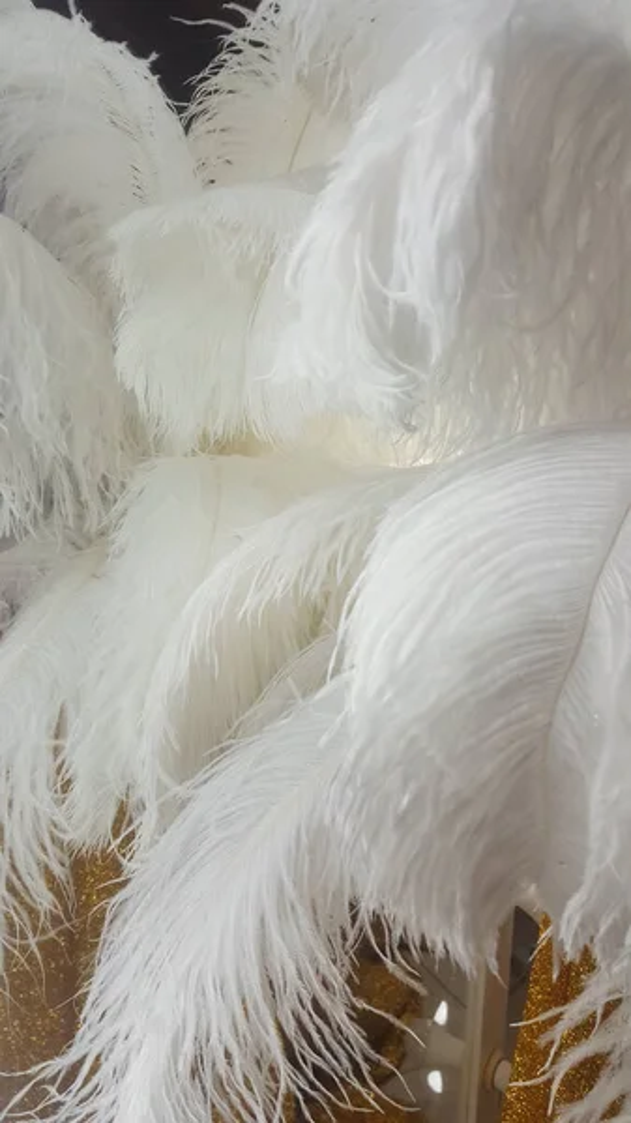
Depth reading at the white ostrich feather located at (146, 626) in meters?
Approximately 1.24m.
